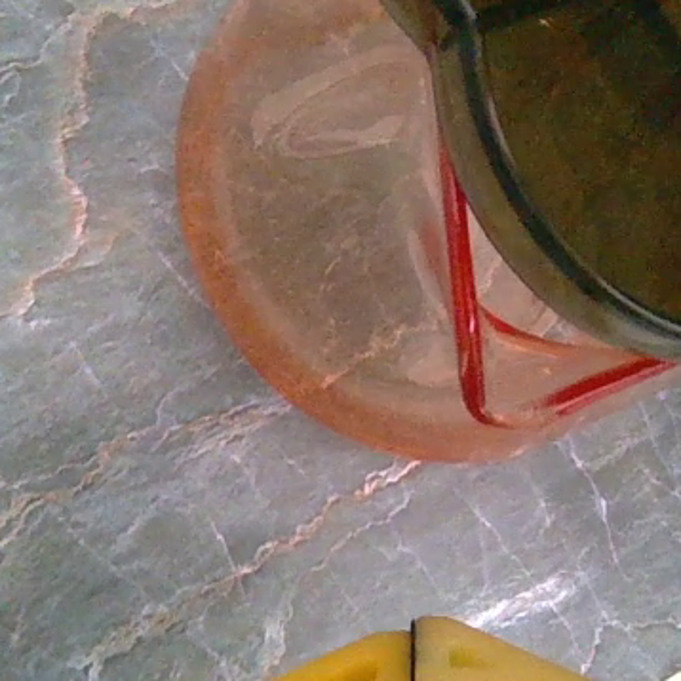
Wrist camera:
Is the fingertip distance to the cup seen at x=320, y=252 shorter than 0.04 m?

No.

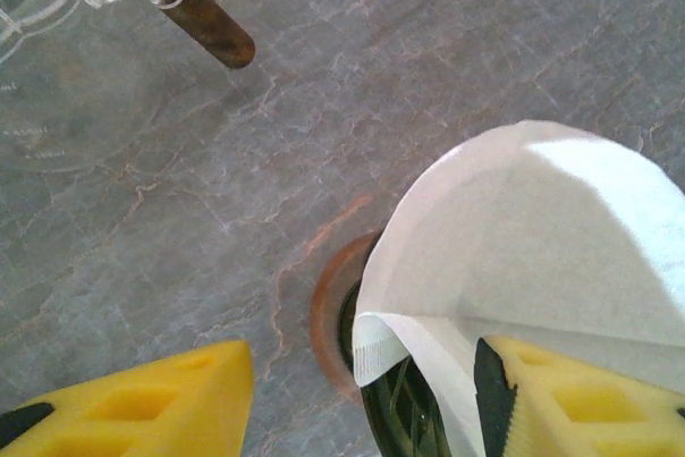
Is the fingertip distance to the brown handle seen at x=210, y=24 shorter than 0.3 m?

Yes.

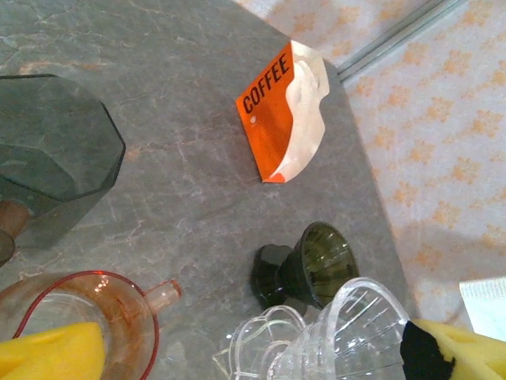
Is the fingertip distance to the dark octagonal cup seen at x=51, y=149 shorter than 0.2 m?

Yes.

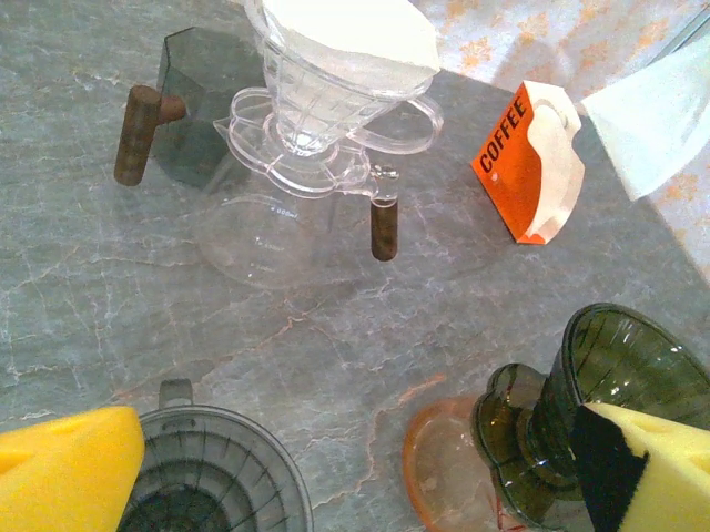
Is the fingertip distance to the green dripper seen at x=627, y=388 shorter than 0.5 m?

Yes.

